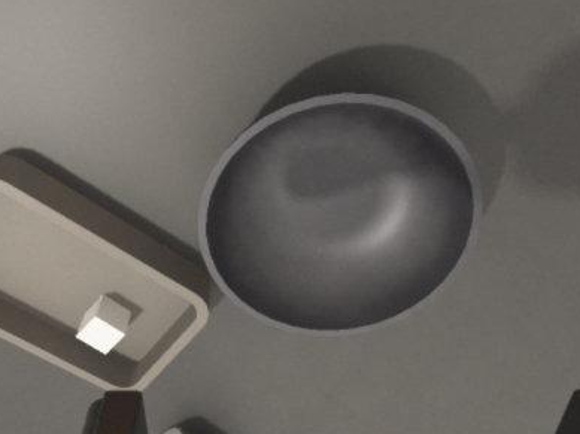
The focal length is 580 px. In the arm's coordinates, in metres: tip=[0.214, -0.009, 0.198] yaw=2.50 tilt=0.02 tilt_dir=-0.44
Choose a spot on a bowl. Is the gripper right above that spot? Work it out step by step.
Bowl: pixel (339, 214)
Going straight down, the gripper lands at: (314, 208)
Offset right in the image ~ 0.010 m
Offset up in the image ~ -0.002 m
Image right, in the arm's axes = (cos(yaw), sin(yaw)) = (cos(2.50), sin(2.50)) = (-0.801, 0.598)
Image up, in the arm's axes = (-sin(yaw), cos(yaw)) = (-0.598, -0.801)
Move = offset right * image right + offset up * image up = 0.010 * (-0.801, 0.598) + (-0.002) * (-0.598, -0.801) = (-0.007, 0.008) m
Target = tip + move = (0.214, -0.009) + (-0.007, 0.008) = (0.207, -0.001) m
Length of the move = sqrt((-0.007)**2 + 0.008**2) = 0.011 m
Lined up (within 0.02 m)? 0.011 < 0.02, so yes
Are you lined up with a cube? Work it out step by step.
Cube: pixel (105, 324)
Going straight down, the gripper lands at: (314, 208)
Offset right in the image ~ -0.092 m
Offset up in the image ~ -0.050 m
Image right, in the arm's axes = (cos(yaw), sin(yaw)) = (cos(2.50), sin(2.50)) = (-0.801, 0.598)
Image up, in the arm's axes = (-sin(yaw), cos(yaw)) = (-0.598, -0.801)
Move = offset right * image right + offset up * image up = -0.092 * (-0.801, 0.598) + (-0.050) * (-0.598, -0.801) = (0.104, -0.015) m
Target = tip + move = (0.214, -0.009) + (0.104, -0.015) = (0.318, -0.024) m
Length of the move = sqrt(0.104**2 + (-0.015)**2) = 0.105 m
Lined up (within 0.02 m)? 0.105 >= 0.02, so no
